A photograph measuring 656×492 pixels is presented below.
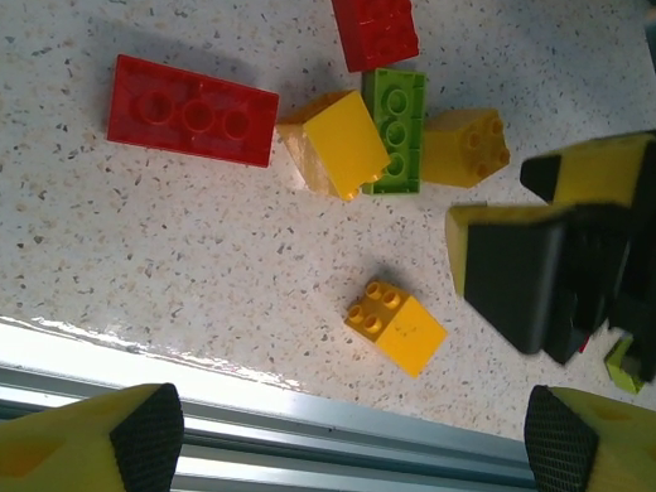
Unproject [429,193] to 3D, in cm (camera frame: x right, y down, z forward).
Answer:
(5.9, -3.1, 28.5)

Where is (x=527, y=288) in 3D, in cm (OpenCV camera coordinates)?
(7.2, 1.5, 17.5)

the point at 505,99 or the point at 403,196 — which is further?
the point at 505,99

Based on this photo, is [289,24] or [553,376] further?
[553,376]

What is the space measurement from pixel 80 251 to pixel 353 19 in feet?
0.517

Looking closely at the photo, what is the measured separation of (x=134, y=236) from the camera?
0.214 metres

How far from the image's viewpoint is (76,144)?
0.644 feet

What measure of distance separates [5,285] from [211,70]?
12.0 cm

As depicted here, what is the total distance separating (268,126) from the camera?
208 mm

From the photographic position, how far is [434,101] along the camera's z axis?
0.273 metres

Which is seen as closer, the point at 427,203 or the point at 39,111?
the point at 39,111

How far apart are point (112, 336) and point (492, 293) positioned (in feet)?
0.531

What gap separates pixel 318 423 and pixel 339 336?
5.3cm

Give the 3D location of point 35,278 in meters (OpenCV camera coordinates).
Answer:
(-0.117, 0.013, 0.200)

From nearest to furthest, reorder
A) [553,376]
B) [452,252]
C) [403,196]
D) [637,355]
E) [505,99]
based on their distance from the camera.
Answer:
[637,355], [452,252], [403,196], [505,99], [553,376]

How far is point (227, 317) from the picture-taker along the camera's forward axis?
0.242m

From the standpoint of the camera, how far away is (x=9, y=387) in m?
0.205

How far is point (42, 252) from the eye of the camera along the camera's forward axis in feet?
0.652

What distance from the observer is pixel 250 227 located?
23.8 centimetres

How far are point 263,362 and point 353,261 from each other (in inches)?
2.81

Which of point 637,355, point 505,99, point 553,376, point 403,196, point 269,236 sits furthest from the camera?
point 553,376

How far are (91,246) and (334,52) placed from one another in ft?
0.470

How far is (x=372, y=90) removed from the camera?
24.4 centimetres
